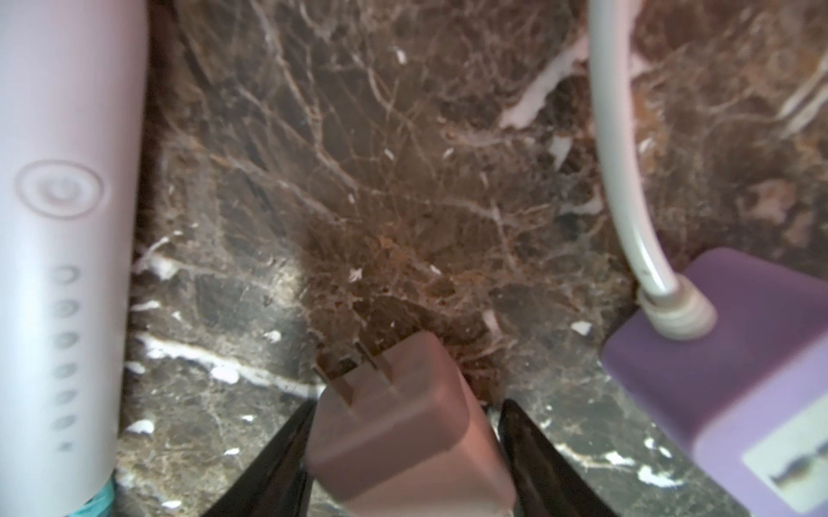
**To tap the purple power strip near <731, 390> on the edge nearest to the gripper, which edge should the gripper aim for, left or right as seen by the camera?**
left

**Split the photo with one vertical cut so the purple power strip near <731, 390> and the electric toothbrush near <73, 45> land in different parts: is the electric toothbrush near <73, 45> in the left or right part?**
left

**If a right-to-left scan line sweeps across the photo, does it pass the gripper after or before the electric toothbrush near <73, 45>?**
before

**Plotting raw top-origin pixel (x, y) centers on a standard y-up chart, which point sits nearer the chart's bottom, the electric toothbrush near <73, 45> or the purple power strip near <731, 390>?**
the electric toothbrush

